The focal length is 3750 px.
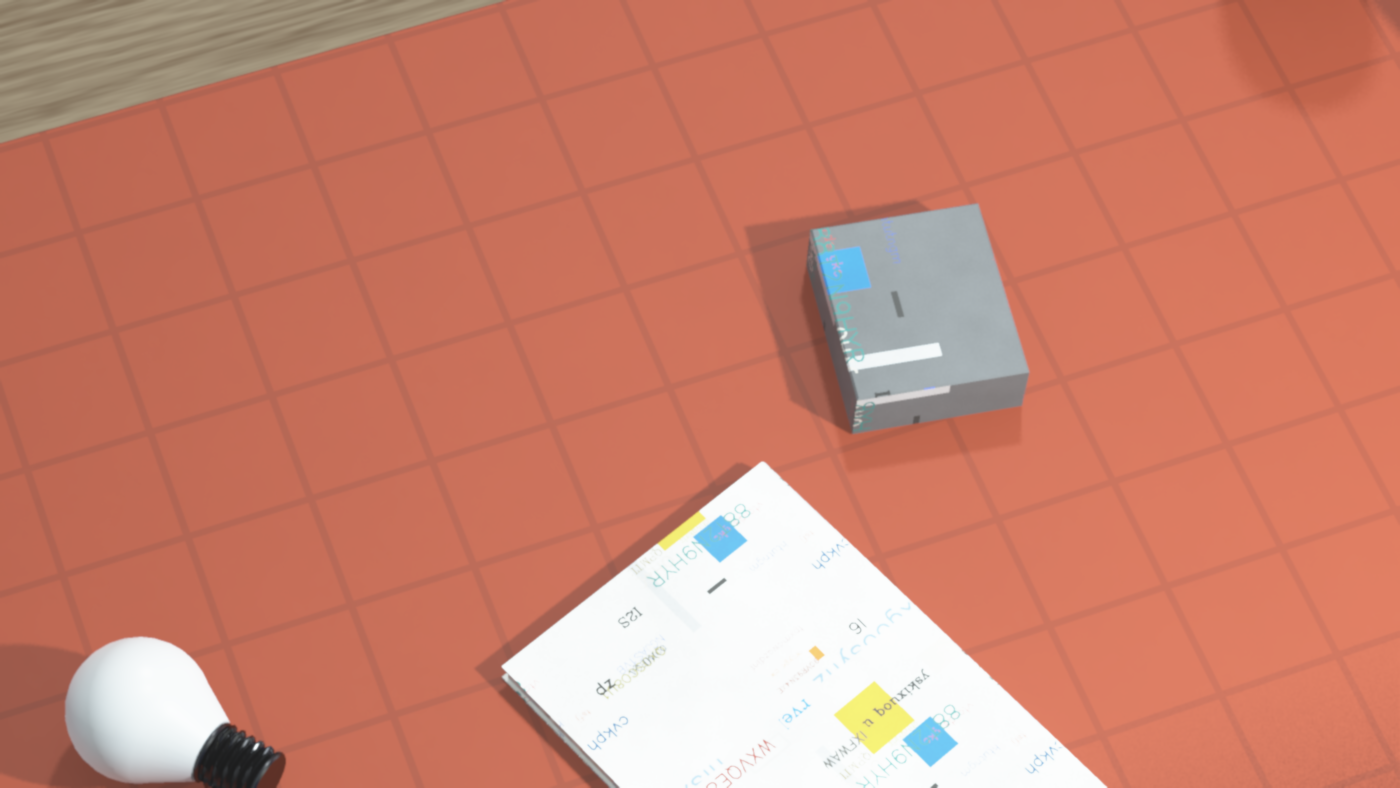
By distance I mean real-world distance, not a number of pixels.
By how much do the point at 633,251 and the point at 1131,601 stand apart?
10.08 inches

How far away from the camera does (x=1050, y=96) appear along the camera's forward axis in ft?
5.294

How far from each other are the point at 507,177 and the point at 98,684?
0.308 meters

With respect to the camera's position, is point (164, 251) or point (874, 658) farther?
point (164, 251)

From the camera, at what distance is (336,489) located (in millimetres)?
1500

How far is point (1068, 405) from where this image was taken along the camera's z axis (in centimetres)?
153.4

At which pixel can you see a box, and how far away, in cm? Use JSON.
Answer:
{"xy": [916, 318], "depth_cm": 151.9}

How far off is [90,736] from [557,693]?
0.180 m

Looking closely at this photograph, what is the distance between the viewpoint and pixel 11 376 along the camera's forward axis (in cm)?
152.1

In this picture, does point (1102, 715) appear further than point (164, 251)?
No

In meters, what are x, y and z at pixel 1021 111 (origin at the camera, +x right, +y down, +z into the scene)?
(0.138, -0.121, 1.609)

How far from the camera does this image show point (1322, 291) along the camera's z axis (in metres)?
1.567

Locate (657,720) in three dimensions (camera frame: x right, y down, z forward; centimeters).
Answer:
(-1.6, 12.6, 144.1)

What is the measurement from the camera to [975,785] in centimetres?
143.2

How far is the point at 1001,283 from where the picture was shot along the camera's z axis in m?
1.530

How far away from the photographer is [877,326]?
151.7cm

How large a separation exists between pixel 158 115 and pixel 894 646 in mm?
396

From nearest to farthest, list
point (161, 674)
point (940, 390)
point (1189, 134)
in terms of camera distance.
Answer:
point (161, 674)
point (940, 390)
point (1189, 134)
